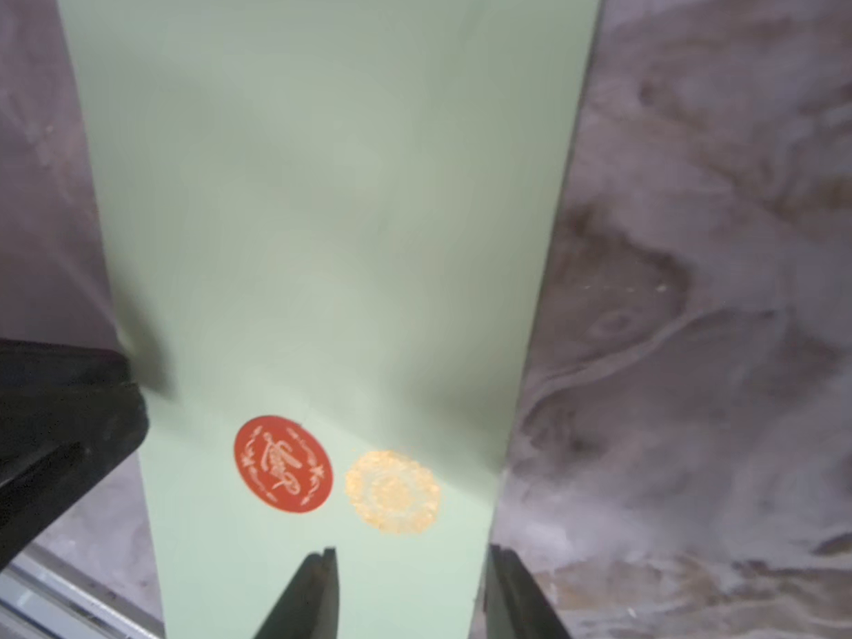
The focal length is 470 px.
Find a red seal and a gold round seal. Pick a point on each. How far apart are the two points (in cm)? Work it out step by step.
Red seal: at (281, 458), depth ≈ 13.1 cm
Gold round seal: at (391, 487), depth ≈ 12.4 cm
Difference across the image ≈ 3.2 cm
Depth difference = 13.1 - 12.4 = 0.7 cm
Total distance = sqrt(difference across the image^2 + depth difference^2) = sqrt(3.2^2 + 0.7^2) = 3.3 cm
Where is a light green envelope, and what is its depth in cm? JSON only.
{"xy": [332, 116], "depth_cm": 9.4}
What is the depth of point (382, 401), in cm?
11.5
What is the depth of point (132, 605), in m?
0.179
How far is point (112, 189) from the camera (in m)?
0.115
